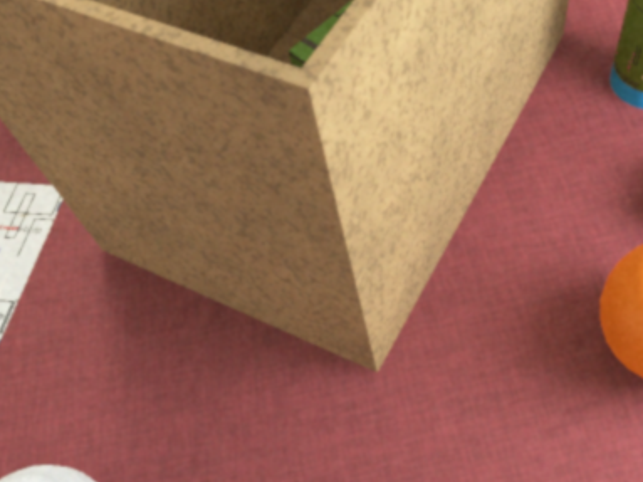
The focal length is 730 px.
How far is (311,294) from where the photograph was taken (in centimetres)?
36.6

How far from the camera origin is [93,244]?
492 millimetres

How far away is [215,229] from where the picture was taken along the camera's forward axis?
361 mm

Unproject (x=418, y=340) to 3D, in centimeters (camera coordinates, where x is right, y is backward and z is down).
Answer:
(5.6, -41.6, 5.7)

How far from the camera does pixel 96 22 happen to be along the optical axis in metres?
0.265

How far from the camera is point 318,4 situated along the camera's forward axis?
586 millimetres

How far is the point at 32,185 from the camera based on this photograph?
0.528 meters

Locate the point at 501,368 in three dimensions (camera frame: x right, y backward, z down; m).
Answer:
(0.100, -0.398, 0.071)

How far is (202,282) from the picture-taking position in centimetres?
43.9

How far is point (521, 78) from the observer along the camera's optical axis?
0.466 meters

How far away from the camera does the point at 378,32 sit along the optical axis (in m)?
0.258

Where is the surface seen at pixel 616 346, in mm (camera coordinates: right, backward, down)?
(150, -356, 54)
